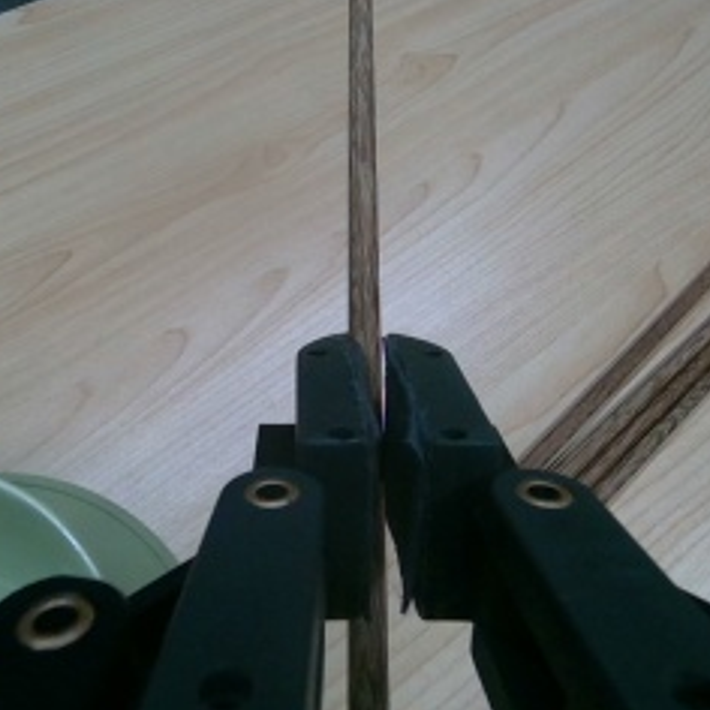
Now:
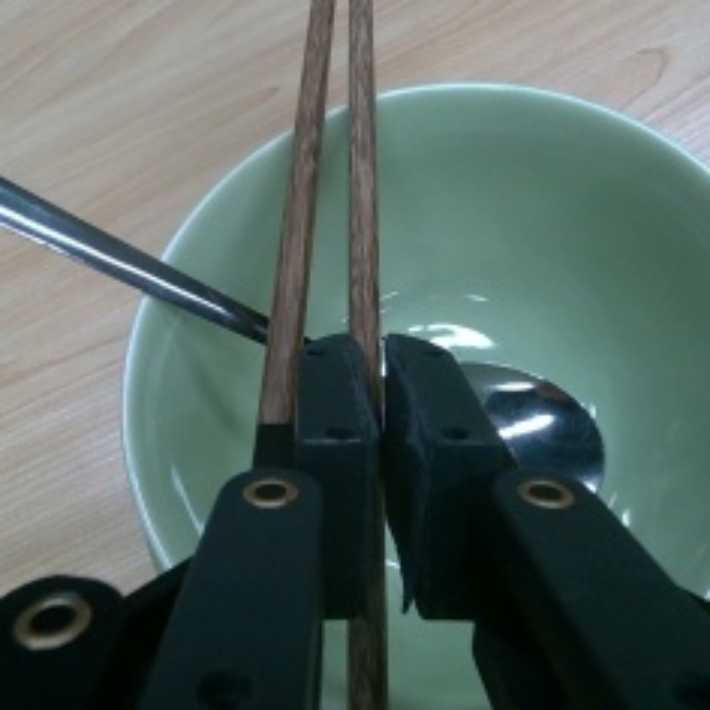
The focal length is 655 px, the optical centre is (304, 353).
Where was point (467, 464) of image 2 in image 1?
on the gripper
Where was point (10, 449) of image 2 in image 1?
out of view
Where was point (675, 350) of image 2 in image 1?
hidden
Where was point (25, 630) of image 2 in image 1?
on the gripper
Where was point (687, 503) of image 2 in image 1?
out of view
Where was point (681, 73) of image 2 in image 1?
[197, 350]
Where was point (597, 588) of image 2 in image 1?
on the gripper
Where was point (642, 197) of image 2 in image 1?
[49, 548]
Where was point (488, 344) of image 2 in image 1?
hidden
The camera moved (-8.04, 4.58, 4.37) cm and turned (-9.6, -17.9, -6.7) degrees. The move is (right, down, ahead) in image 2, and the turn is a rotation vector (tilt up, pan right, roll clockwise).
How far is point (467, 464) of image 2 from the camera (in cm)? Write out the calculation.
Same point in image 1: it moves with the camera, so can't triangulate
Depth ≈ 7.8 cm
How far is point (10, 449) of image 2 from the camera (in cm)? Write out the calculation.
Same point in image 1: out of view, so can't triangulate
Depth ≈ 20.6 cm
